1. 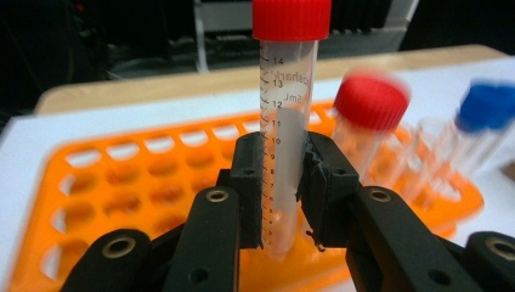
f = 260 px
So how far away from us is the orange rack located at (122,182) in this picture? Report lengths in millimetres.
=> 152mm
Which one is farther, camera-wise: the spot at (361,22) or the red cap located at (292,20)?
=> the spot at (361,22)
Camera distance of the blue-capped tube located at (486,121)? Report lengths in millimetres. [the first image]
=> 110mm
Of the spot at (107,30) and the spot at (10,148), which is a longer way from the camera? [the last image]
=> the spot at (107,30)
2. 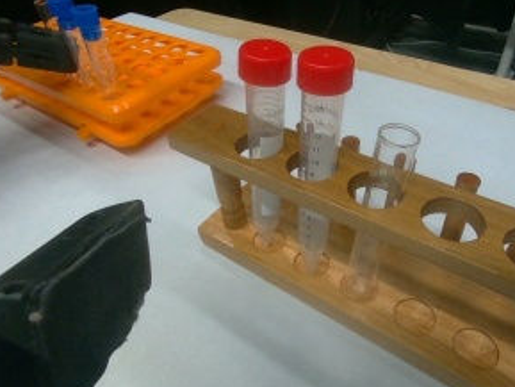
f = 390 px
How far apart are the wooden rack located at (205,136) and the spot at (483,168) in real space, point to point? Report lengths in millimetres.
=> 209mm
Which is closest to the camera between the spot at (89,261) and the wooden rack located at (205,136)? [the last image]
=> the spot at (89,261)
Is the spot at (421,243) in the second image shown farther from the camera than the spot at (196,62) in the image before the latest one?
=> nope
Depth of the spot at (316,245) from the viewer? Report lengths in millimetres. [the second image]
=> 192mm
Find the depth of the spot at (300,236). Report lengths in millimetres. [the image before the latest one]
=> 120mm
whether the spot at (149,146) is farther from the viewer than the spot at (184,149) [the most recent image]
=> yep
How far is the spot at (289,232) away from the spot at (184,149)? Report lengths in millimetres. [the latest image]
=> 82mm
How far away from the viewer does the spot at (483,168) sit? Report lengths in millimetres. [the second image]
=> 272mm
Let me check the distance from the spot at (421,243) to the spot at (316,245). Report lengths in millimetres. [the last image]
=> 69mm
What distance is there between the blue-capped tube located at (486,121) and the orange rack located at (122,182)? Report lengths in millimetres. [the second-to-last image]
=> 183mm
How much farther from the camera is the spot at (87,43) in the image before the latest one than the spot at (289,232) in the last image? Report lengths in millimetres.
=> 1149mm
